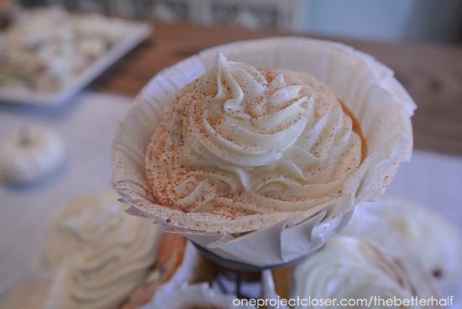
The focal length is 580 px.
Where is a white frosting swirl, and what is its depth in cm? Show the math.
Pixel: (252, 143)
Opposite edges: (148, 151), (358, 136)
Span in the image = √((358 - 148)² + (151 - 136)²) = 211 px
Real span ≈ 5.6 cm
Distance from the camera = focal length × real span / span in the image = 580 × 5.6 / 211 = 15.4 cm
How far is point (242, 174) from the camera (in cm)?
15.2
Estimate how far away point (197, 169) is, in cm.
15.7
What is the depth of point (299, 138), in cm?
15.6
